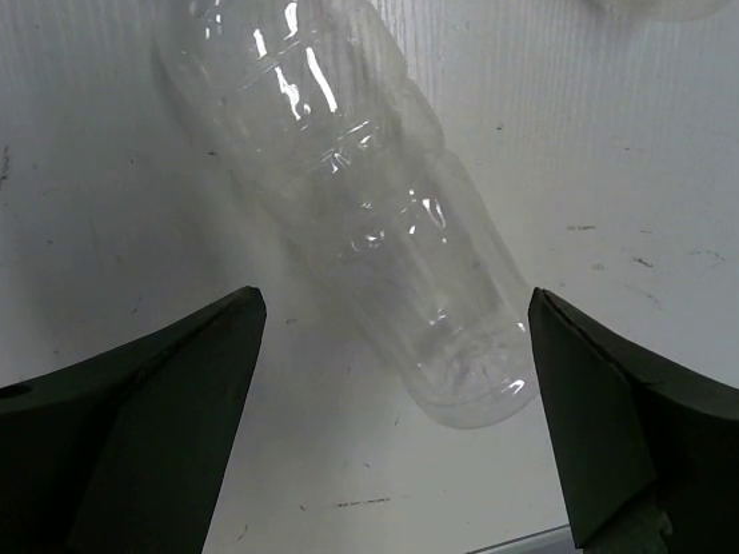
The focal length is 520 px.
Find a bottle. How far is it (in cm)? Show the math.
Location: (290, 67)
Edges: (259, 199), (423, 96)
Size in the image = √((423 − 259)² + (199 − 96)²) = 194 px
Real size ≈ 7.5 cm
Depth = focal length × real size / size in the image = 520 × 7.5 / 194 = 20.1 cm
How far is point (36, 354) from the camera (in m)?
0.196
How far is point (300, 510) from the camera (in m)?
0.253
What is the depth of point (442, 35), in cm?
20.1
